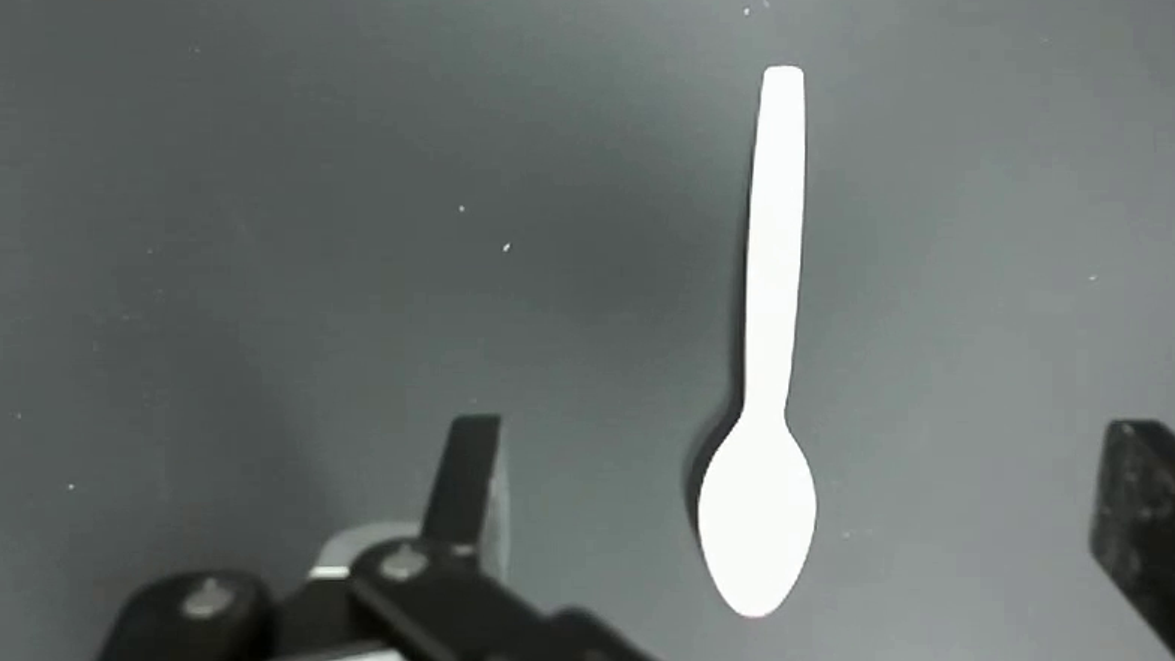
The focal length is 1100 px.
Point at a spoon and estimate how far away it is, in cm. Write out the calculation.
Position in the image: (759, 492)
Endpoints: (756, 134), (756, 616)
Apparent size = 616 − 134 = 482 px
Actual size ≈ 13.3 cm
Distance = focal length × actual size / apparent size = 1100 × 13.3 / 482 = 30.4 cm
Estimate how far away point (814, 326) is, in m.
0.298
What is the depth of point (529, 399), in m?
0.300
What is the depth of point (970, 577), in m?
0.314
